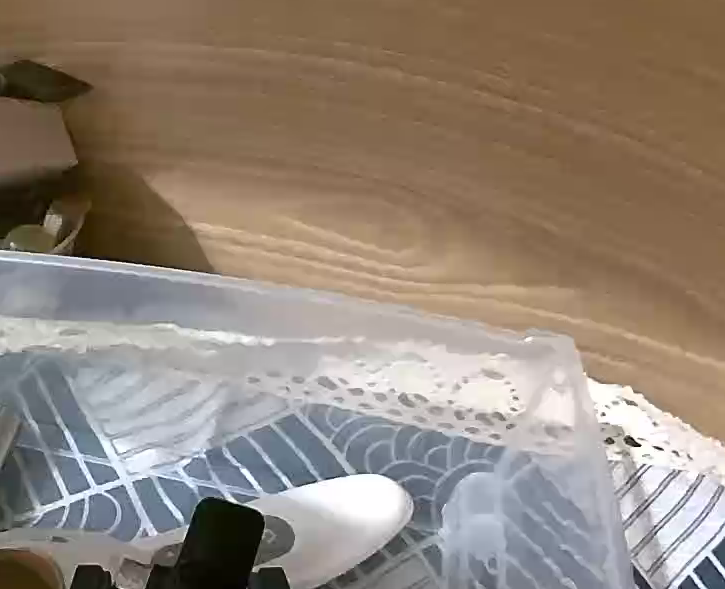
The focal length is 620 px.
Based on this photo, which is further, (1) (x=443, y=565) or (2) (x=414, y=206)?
(2) (x=414, y=206)

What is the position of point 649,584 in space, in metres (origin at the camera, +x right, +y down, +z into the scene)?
(0.115, 0.096, 0.196)

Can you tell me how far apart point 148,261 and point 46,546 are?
0.638 feet

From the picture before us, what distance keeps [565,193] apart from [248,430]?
0.17 meters

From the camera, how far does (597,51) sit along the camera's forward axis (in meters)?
0.22

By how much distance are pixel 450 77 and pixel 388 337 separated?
0.12 metres

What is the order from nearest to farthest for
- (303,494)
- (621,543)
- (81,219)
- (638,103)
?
(621,543), (303,494), (638,103), (81,219)

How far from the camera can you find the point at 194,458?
20.3 cm

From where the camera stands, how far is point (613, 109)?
232 millimetres

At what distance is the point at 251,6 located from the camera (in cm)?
23.4

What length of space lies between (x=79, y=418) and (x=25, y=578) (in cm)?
10.0

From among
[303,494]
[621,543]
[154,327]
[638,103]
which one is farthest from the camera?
[638,103]

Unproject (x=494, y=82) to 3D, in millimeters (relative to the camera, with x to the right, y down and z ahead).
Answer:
(57, -86, 237)

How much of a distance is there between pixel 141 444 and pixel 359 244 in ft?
0.44

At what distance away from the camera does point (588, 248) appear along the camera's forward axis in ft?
0.86

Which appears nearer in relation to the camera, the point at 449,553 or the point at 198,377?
the point at 449,553

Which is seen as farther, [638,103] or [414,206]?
[414,206]

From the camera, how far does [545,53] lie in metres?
0.23

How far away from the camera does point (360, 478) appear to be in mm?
187

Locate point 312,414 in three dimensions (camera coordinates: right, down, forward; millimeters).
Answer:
(-19, 45, 230)

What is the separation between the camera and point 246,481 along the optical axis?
0.654 feet

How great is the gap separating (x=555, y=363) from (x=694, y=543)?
11.1 cm

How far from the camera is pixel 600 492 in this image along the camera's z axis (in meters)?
0.13
